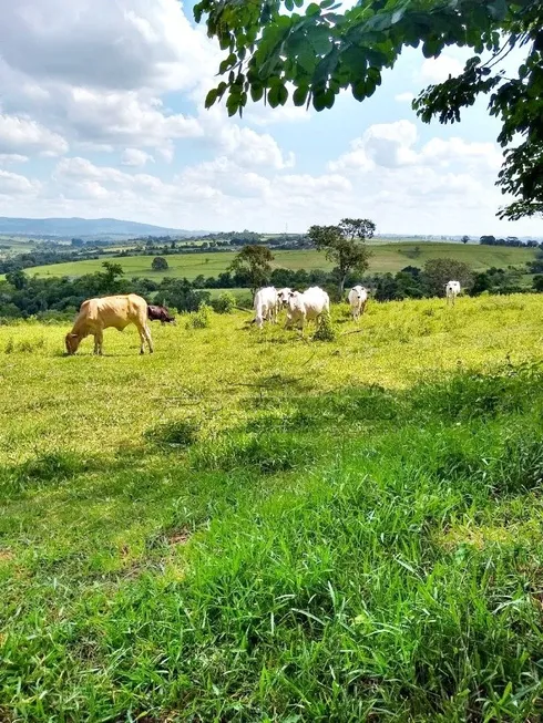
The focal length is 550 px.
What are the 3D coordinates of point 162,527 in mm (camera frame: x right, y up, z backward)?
(-791, -1205, -3967)

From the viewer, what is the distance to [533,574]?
2605 millimetres

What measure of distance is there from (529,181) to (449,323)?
445 inches

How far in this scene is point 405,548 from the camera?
2.94 meters

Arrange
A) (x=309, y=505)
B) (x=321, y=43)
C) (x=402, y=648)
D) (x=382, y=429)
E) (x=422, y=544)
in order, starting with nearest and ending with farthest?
(x=321, y=43), (x=402, y=648), (x=422, y=544), (x=309, y=505), (x=382, y=429)

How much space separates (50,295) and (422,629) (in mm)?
50803

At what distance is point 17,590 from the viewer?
3221mm

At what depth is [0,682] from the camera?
2379 mm

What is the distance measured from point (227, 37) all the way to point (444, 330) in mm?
14789

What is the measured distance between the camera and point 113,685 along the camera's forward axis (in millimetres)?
2314

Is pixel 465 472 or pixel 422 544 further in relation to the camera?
pixel 465 472

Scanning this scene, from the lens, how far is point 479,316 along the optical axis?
18062 mm

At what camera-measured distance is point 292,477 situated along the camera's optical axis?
16.2 ft

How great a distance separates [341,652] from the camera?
225 cm

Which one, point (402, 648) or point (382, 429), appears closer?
point (402, 648)

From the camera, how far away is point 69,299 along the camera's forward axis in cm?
4631

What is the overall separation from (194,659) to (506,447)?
277 cm

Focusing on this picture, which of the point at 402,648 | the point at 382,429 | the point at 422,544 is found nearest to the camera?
the point at 402,648

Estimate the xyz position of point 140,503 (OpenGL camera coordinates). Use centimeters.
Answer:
(-115, -124, -479)

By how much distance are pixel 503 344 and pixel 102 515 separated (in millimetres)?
10738

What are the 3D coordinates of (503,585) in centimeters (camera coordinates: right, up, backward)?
(106, -102, -250)

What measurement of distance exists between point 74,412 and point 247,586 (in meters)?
6.99

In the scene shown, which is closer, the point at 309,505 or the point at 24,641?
the point at 24,641
